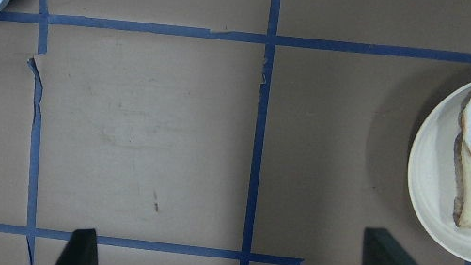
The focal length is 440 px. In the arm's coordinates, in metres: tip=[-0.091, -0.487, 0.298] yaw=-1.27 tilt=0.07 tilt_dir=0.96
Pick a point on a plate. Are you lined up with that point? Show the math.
Plate: pixel (431, 168)
Spot straight below the gripper: (218, 119)
Offset right in the image ≈ 0.219 m
Offset up in the image ≈ -0.053 m
Image right, in the arm's axes = (cos(yaw), sin(yaw)) = (cos(-1.27), sin(-1.27)) = (0.296, -0.955)
Image up, in the arm's axes = (-sin(yaw), cos(yaw)) = (0.955, 0.296)
Move = offset right × image right + offset up × image up = 0.219 × (0.296, -0.955) + (-0.053) × (0.955, 0.296) = (0.014, -0.225) m
Target = tip + move = (-0.091, -0.487) + (0.014, -0.225) = (-0.077, -0.712) m
Distance to move = √(0.014² + (-0.225)²) = 0.225 m
Lined up (within 0.02 m)? 0.225 ≥ 0.02, so no
